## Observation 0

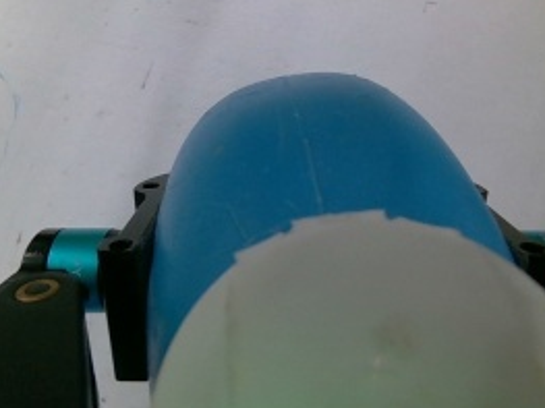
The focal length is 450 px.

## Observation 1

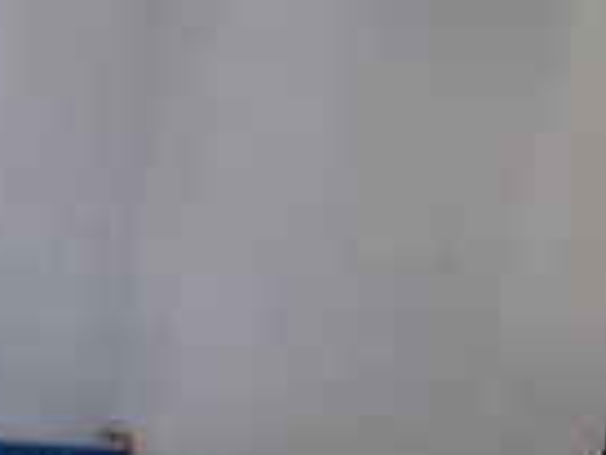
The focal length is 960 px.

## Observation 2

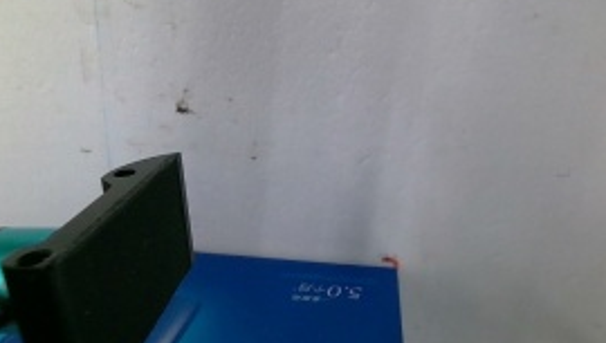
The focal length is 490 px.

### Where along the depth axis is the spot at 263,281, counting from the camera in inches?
approx. 9.9 inches

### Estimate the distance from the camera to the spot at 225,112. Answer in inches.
approx. 9.9 inches

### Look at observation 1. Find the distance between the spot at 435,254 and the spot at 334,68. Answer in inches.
approx. 2.3 inches

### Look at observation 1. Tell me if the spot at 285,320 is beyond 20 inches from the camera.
nope

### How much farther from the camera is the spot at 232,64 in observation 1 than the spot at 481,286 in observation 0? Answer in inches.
7.7 inches

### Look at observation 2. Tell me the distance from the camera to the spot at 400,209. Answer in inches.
approx. 10.0 inches

